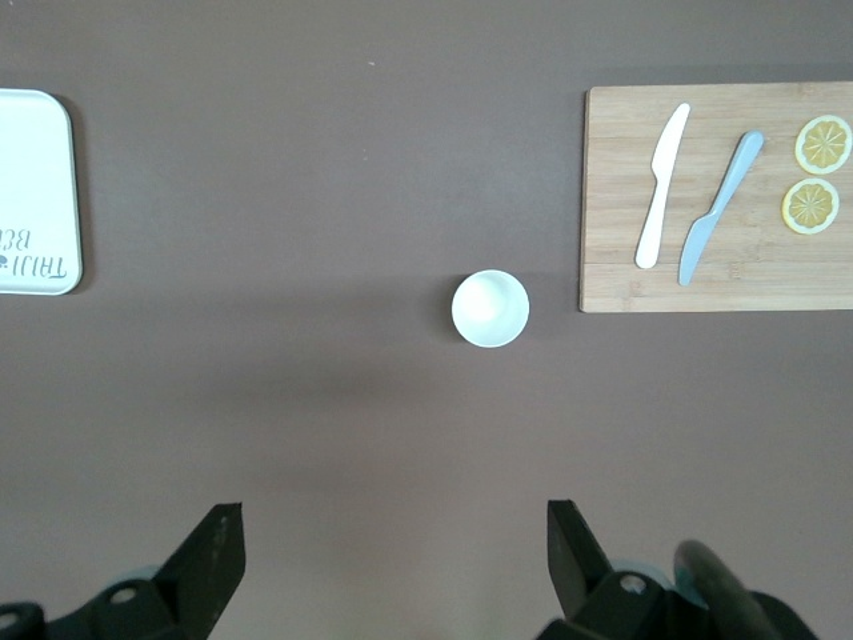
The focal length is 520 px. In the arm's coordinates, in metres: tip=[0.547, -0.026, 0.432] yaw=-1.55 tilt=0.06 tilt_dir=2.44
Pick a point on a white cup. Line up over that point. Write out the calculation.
White cup: pixel (489, 310)
Going straight down, the gripper lands at: (431, 313)
Error right in the image ≈ 0.065 m
Error up in the image ≈ 0.007 m
Image right, in the arm's axes = (cos(yaw), sin(yaw)) = (cos(-1.55), sin(-1.55)) = (0.021, -1.000)
Image up, in the arm's axes = (-sin(yaw), cos(yaw)) = (1.000, 0.021)
Move = error right · image right + error up · image up = 0.065 · (0.021, -1.000) + 0.007 · (1.000, 0.021) = (0.008, -0.065) m
Target = tip + move = (0.547, -0.026) + (0.008, -0.065) = (0.555, -0.091) m
Distance to move = √(0.008² + (-0.065)²) = 0.065 m
Already lined up (within 0.02 m)? 0.065 ≥ 0.02, so no
